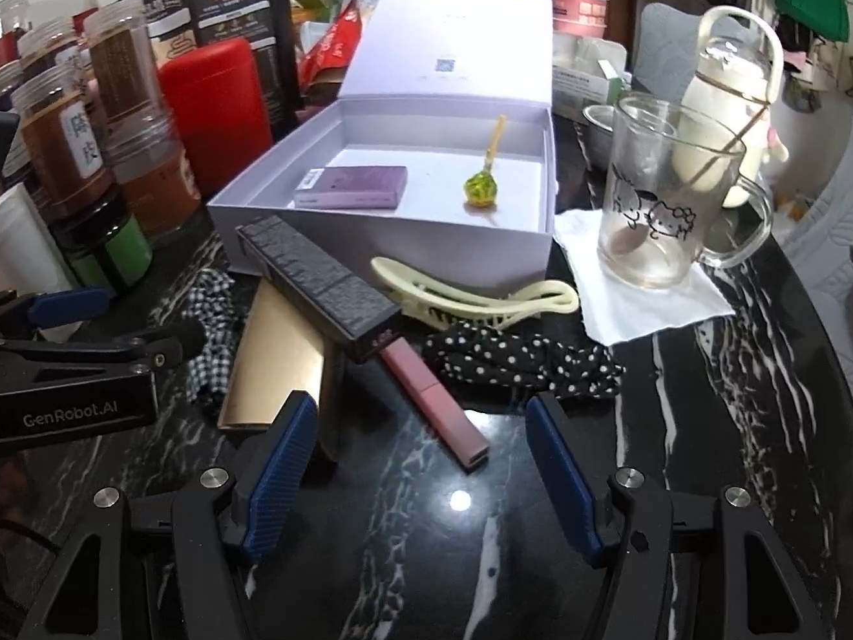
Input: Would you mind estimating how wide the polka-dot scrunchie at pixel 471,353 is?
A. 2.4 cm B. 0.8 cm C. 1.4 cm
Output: A.
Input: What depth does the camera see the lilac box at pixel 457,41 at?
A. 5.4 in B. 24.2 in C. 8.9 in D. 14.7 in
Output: D.
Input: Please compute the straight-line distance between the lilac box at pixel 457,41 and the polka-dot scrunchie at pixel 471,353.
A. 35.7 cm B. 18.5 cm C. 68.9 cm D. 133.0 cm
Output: A.
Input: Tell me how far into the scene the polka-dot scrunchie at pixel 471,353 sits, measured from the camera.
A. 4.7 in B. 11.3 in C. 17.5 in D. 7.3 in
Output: D.
